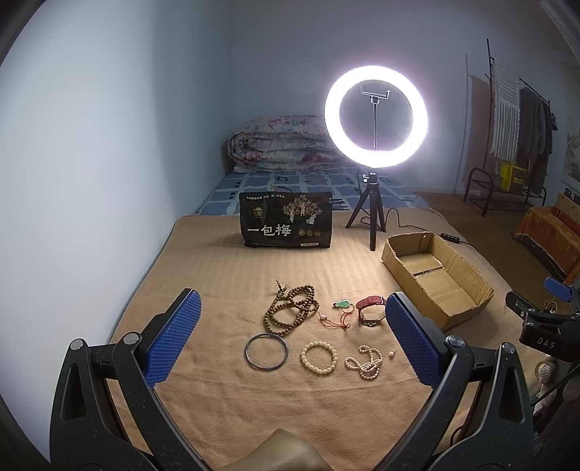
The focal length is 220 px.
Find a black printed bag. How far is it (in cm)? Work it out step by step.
Position in the image: (272, 218)
Edges: (240, 219), (331, 219)
Span in pixels = 331 - 240 = 91 px
True span ≈ 23.3 cm
Depth = focal length × true span / span in pixels = 220 × 23.3 / 91 = 56.3 cm
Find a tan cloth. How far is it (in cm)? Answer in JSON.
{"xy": [226, 406], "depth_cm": 23.5}
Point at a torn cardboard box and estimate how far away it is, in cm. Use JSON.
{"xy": [444, 287], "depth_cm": 41.4}
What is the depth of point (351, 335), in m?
0.35
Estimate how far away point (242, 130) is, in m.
1.15
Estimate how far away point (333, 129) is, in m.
0.49
